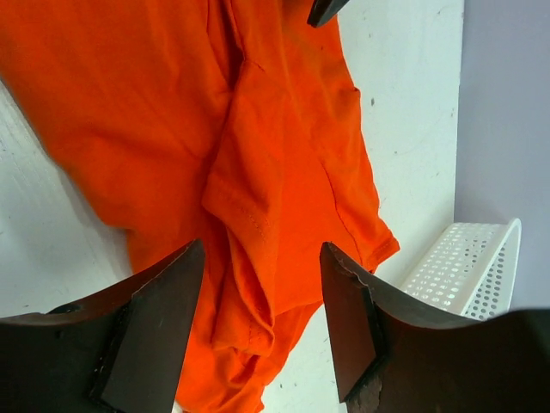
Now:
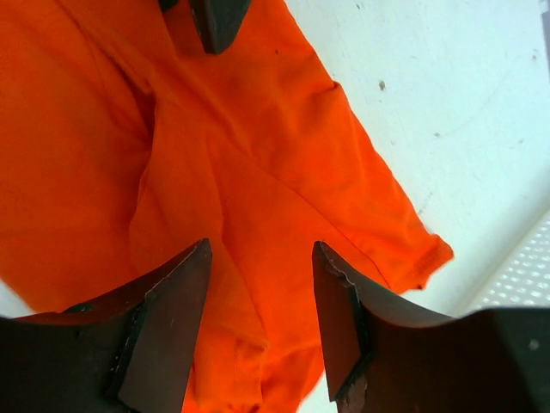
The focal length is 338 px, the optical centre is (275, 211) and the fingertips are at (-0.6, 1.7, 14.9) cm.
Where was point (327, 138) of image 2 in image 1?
[347, 128]
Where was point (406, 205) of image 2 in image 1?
[378, 200]
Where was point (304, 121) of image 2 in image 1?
[335, 109]
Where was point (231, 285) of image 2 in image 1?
[271, 240]
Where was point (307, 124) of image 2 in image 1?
[336, 112]
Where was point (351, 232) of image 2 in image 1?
[343, 213]
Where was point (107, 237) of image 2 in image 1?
[188, 167]
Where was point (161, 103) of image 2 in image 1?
[249, 64]
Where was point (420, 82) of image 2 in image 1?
[393, 108]
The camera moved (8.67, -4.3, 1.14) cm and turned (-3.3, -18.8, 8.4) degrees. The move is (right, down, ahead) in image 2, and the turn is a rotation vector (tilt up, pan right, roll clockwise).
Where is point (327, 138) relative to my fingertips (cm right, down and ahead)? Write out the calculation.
Match in image 1: (347, 128)
Lens distortion: small
With the camera's turn undone = (347, 128) rotated by (3.3, 18.8, -8.4) degrees = (461, 74)
Disparity in x = 461 - 327 = 134 px
Pixels from centre = 461 - 275 = 186 px
Depth = (focal length * move right - pixels from centre * move ahead) / disparity = (338 * 8.67 - 186 * 1.14) / 134 = (2930.46 - 212.04) / 134 = 2718.42 / 134 = 20.3 cm
Right of the camera = (x - centre x) * depth / focal length = (327 - 275) * 20.3 / 338 = 3.1 cm
Down from the camera = (y - centre y) * depth / focal length = (138 - 211) * 20.3 / 338 = -4.4 cm
Offset = (right, down, depth) - fingertips = (3.1, -4.4, 20.3) - (-0.6, 1.7, 14.9) = (3.7, -6.1, 5.4) cm
Would the fingertips close on that exact spot? no
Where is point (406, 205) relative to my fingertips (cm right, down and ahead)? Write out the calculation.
Match in image 1: (378, 200)
Lens distortion: small
With the camera's turn undone = (378, 200) rotated by (3.3, 18.8, -8.4) degrees = (514, 150)
Disparity in x = 514 - 406 = 108 px
Pixels from centre = 514 - 275 = 239 px
Depth = (focal length * move right - pixels from centre * move ahead) / disparity = (338 * 8.67 - 239 * 1.14) / 108 = (2930.46 - 272.46) / 108 = 2658 / 108 = 24.6 cm
Right of the camera = (x - centre x) * depth / focal length = (406 - 275) * 24.6 / 338 = 9.5 cm
Down from the camera = (y - centre y) * depth / focal length = (205 - 211) * 24.6 / 338 = -0.4 cm
Offset = (right, down, depth) - fingertips = (9.5, -0.4, 24.6) - (-0.6, 1.7, 14.9) = (10.1, -2.1, 9.7) cm
Would the fingertips close on that exact spot? no
